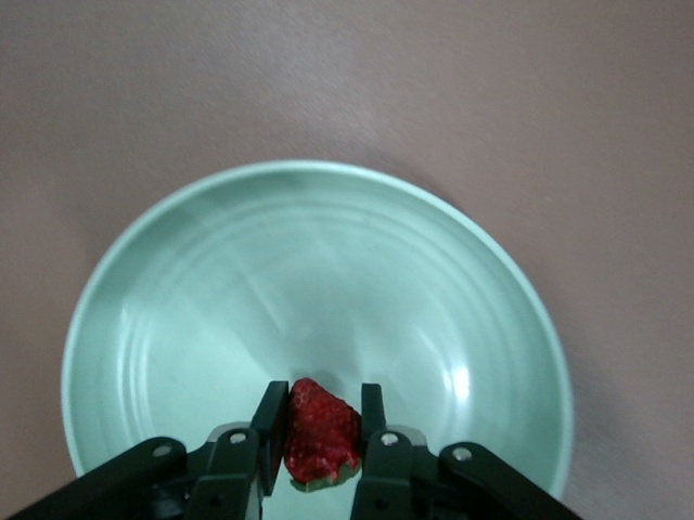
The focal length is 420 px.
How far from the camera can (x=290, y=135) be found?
176mm

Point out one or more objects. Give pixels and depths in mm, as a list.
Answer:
- small red strawberry (320, 442): 135 mm
- plate (130, 282): 172 mm

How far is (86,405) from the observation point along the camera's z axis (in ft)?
0.581

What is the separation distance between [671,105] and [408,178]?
0.106m

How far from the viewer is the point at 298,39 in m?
0.171

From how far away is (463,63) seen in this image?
16.7 centimetres

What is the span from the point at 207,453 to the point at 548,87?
178mm

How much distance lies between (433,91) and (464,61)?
1.7cm

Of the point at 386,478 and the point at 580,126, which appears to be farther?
the point at 580,126

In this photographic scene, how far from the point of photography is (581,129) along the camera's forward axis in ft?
0.549

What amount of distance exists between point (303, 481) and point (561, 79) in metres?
0.177

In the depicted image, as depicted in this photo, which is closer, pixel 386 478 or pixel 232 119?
pixel 386 478

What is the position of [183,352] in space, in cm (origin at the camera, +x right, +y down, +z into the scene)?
(-7.4, 3.9, 18.6)

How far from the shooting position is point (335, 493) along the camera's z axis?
0.622 ft

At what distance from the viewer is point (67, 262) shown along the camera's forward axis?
19.1 centimetres

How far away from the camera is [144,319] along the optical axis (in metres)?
0.180

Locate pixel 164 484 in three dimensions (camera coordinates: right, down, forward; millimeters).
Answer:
(-46, 55, 104)
